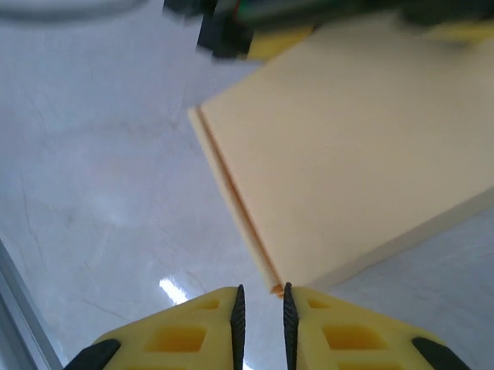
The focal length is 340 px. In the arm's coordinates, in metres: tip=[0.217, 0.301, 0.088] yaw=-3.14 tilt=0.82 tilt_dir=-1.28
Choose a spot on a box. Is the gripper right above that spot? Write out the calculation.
Box: at (365, 135)
Going straight down, the gripper lands at: (313, 297)
Offset right in the picture ≈ 0.033 m
Offset up in the picture ≈ 0.065 m
Picture right, in the arm's axes = (cos(yaw), sin(yaw)) = (cos(-3.14), sin(-3.14)) = (-1.000, -0.002)
Picture up, in the arm's axes = (-sin(yaw), cos(yaw)) = (0.002, -1.000)
Move = offset right · picture right + offset up · picture up = 0.033 · (-1.000, -0.002) + 0.065 · (0.002, -1.000) = (-0.033, -0.065) m
Goal = tip + move = (0.217, 0.301) + (-0.033, -0.065) = (0.184, 0.236) m
Distance to move = √((-0.033)² + (-0.065)²) = 0.073 m
Lined up (within 0.02 m)? 0.073 ≥ 0.02, so no
